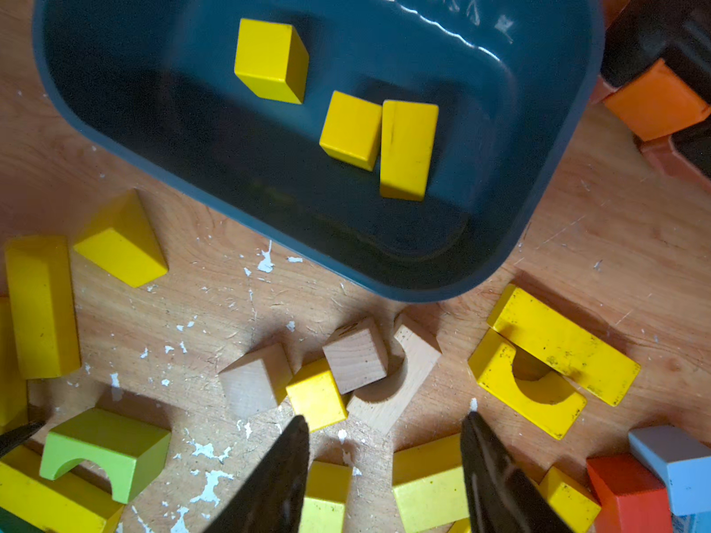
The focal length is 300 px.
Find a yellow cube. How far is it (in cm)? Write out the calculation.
Position in the image: (270, 65)
Edges: (236, 56), (307, 66)
Span in pixels = sqrt((307 - 236)^2 + (66 - 56)^2) = 72 px
Real span ≈ 4.0 cm
Distance from the camera = focal length * real span / span in pixels = 300 * 4.0 / 72 = 16.7 cm
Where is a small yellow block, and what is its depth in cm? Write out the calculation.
Position in the image: (410, 119)
Edges: (381, 148), (431, 153)
Span in pixels = sqrt((431 - 381)^2 + (153 - 148)^2) = 50 px
Real span ≈ 2.8 cm
Distance from the camera = focal length * real span / span in pixels = 300 * 2.8 / 50 = 16.8 cm
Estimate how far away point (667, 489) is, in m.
0.172
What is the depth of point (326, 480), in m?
0.196
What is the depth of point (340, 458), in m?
0.210
